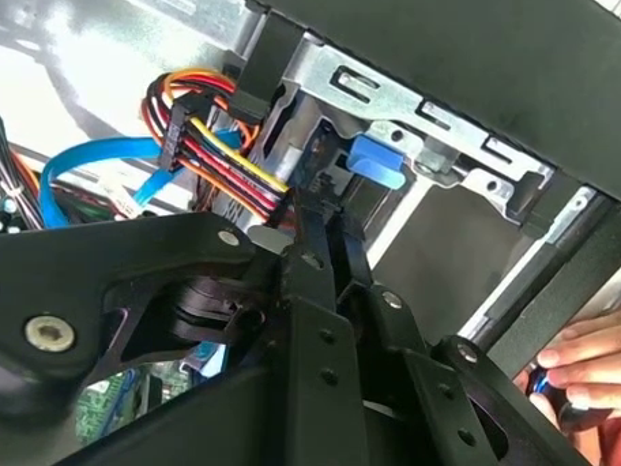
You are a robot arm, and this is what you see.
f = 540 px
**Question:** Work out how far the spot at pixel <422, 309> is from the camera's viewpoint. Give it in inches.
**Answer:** 9.2

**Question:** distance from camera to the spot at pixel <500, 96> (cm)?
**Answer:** 13.8

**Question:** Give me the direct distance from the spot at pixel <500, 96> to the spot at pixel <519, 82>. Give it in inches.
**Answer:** 0.2

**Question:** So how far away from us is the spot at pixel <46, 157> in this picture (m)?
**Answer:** 0.301

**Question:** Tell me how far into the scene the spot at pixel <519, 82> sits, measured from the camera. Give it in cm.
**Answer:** 13.7

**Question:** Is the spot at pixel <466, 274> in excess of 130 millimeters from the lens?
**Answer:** yes

